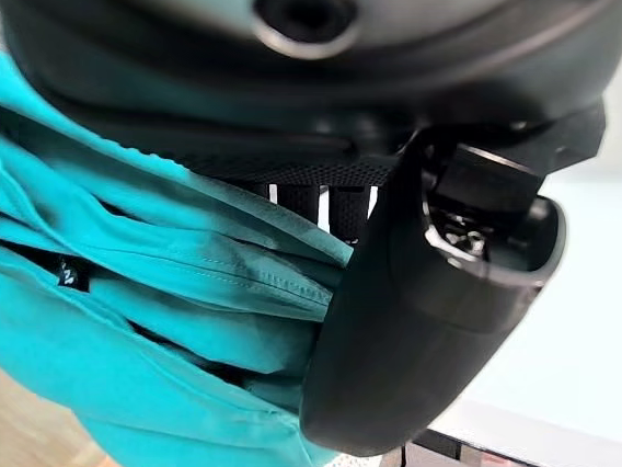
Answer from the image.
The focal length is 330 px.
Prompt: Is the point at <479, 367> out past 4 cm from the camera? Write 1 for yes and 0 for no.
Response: 1

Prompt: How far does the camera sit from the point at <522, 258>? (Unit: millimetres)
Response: The camera is 63 mm from the point at <522, 258>.

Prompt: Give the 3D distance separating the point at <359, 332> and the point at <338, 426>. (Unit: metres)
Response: It's about 0.04 m.

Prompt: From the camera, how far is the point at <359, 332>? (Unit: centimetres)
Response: Approximately 8 cm.

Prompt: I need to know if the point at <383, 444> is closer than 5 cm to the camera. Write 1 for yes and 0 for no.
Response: 0

